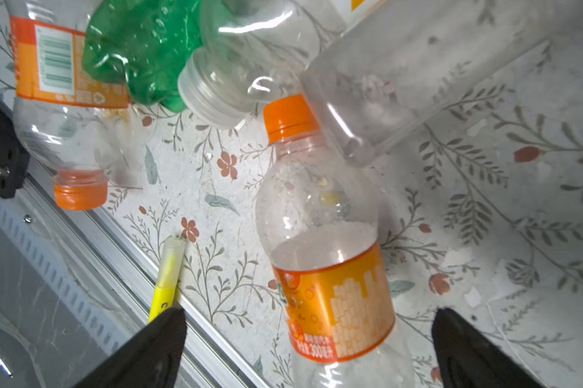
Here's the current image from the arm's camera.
(1) Could you check if the green bottle at (143, 34) is to the left or right of the orange-label bottle at (336, 299) in this image?
Solution: left
(2) To bring the orange-label bottle at (336, 299) to the yellow pen at (174, 249), should the robot move it toward the left or the right side of the image?
Solution: left
(3) Toward the yellow pen at (174, 249): does the orange-label bottle at (336, 299) go closer to the camera or farther from the camera?
Solution: farther
(4) The yellow pen at (174, 249) is fixed in place. Closer to the camera or farther from it: which way does the green bottle at (143, 34) have to go to reach it?
Solution: farther
(5) Looking from the yellow pen at (174, 249) in the image, is the green bottle at (143, 34) up or down?
Solution: up
